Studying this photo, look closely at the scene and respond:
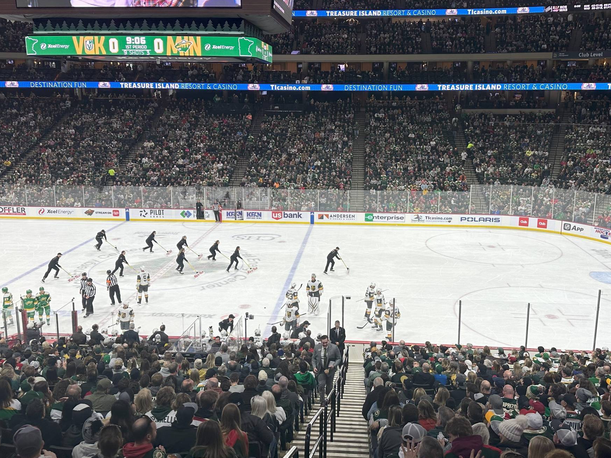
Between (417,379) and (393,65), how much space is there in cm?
3811

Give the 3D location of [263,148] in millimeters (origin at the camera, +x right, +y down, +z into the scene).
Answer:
(-2762, -5389, 37165)

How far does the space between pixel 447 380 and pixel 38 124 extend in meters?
39.4

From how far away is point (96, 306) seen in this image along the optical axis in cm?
1872

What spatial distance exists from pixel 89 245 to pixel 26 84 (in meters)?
20.1

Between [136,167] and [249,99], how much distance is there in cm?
1130

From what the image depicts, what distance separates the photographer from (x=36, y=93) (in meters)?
44.1

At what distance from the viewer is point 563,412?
6880 millimetres

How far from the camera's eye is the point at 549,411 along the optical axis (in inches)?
286

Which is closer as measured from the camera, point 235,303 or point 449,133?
point 235,303

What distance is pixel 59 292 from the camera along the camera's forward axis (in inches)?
780

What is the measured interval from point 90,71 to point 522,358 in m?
39.0

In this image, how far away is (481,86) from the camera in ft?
120

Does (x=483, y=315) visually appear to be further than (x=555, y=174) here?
No

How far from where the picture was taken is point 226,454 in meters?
4.42

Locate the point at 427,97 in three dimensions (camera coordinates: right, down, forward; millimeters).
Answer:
(9163, -9888, 41155)

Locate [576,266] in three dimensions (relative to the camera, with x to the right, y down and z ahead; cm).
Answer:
(1117, 153, 2270)

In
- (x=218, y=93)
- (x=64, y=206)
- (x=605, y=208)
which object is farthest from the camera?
(x=218, y=93)

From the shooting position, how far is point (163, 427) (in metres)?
5.15

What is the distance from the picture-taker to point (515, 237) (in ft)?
92.4

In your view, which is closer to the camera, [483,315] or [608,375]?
[608,375]

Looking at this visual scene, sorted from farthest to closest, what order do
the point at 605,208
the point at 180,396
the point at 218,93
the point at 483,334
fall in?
the point at 218,93 → the point at 605,208 → the point at 483,334 → the point at 180,396

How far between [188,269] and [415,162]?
1753cm
